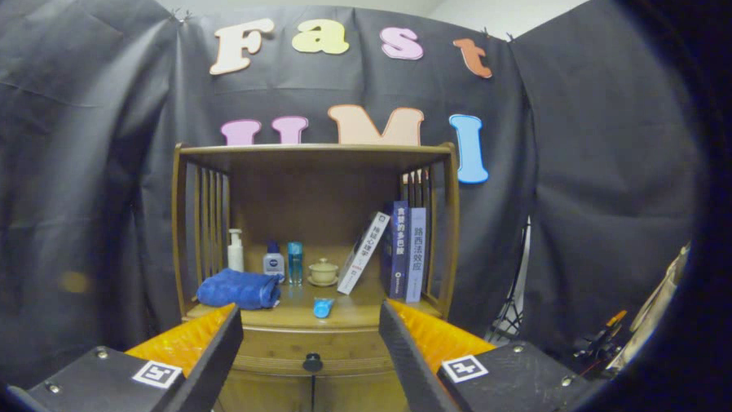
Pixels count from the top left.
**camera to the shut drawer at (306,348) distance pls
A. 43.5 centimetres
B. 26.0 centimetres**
A

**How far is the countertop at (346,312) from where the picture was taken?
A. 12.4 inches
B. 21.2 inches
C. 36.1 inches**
B

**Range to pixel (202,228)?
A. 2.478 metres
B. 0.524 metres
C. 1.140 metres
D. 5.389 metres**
B

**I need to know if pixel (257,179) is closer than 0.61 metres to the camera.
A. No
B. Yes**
A

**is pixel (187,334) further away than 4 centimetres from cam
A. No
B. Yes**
B

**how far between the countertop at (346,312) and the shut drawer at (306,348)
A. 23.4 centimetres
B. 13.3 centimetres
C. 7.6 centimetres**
B

